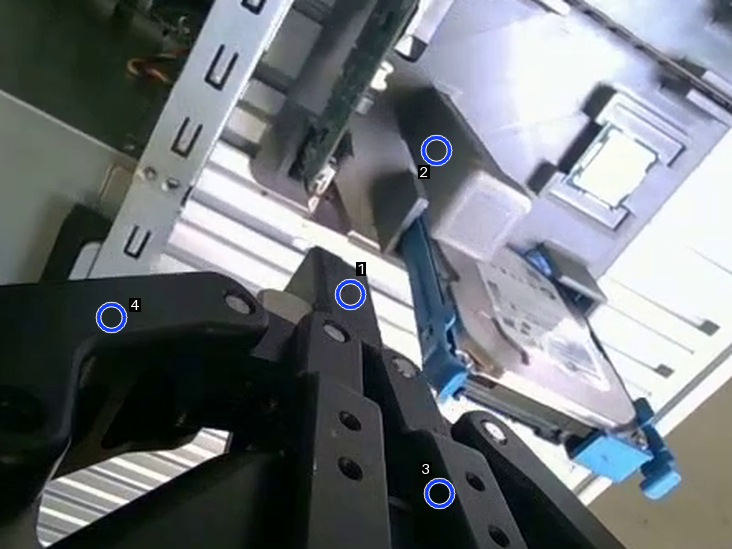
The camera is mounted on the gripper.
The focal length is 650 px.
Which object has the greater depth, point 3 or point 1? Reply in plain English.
Comparing point 1 and point 3, the more distant object is point 1.
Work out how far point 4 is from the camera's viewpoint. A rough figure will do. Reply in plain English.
In camera coordinates, point 4 has a depth of 9 centimeters.
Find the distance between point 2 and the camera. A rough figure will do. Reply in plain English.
The distance from the camera to point 2 is 29 centimeters.
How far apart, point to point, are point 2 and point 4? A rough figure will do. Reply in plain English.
The distance from point 2 to point 4 is 22 centimeters.
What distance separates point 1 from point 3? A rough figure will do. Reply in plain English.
Taking depth into account, point 1 and point 3 are 6 centimeters apart.
